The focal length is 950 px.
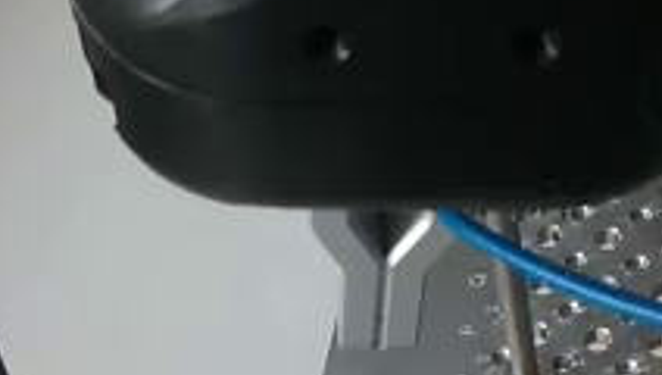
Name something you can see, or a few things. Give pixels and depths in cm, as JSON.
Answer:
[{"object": "thin upright post", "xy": [516, 329], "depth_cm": 27.1}]

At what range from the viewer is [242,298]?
14.38 inches

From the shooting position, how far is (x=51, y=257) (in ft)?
1.322

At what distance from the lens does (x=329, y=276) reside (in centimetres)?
36.1

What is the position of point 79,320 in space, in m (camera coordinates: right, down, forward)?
(-0.102, 0.054, 0.379)

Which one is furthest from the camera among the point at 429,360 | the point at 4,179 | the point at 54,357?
the point at 4,179

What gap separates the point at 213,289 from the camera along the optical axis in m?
0.372

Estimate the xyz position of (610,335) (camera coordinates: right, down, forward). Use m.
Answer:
(0.093, 0.049, 0.315)

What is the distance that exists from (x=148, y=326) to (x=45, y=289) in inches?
2.18

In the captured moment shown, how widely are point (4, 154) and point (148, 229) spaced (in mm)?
98

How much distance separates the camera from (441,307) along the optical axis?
0.337 metres

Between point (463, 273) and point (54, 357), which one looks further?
point (54, 357)

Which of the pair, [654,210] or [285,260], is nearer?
[654,210]

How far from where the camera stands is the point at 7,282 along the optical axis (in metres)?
0.400

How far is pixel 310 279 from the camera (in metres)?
0.362

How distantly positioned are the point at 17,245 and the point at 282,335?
13.8 centimetres

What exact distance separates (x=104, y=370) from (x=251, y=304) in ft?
0.205

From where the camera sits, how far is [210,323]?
1.186 ft
